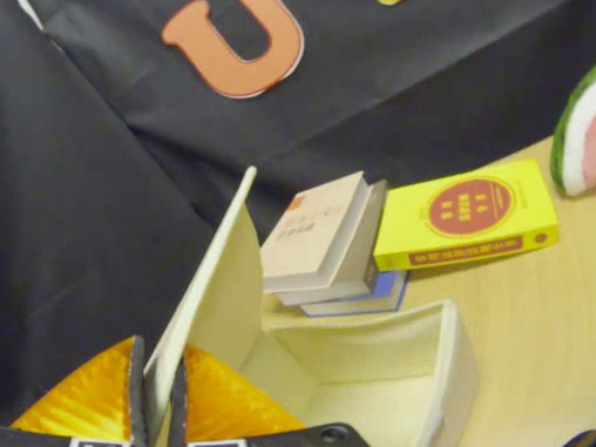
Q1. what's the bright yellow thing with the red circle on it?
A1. a thick book

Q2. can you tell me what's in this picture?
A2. a robot gripper's view of a wooden table with an open cream box, a few books and a dark cloth hanging behind them.

Q3. The yellow book at pixel (465, 215) — depth? In inches, please. Number only.
A3. 21.1

Q4. What depth would a depth sensor at the camera report for the cream storage box at pixel (418, 380)? In inches, please. Number only.
A4. 15.4

Q5. Tell me the distance from the camera to the surface at (156, 114). In inches, please. Number only.
A5. 36.7

Q6. Next, the distance between the cream storage box at pixel (418, 380) and the yellow book at pixel (465, 215). In inches, please. Number only.
A6. 10.9

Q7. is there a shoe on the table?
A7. no, there isn't

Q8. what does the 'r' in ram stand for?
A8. random

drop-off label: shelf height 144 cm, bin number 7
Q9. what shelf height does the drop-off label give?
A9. the label gives a shelf height of 144 cm.

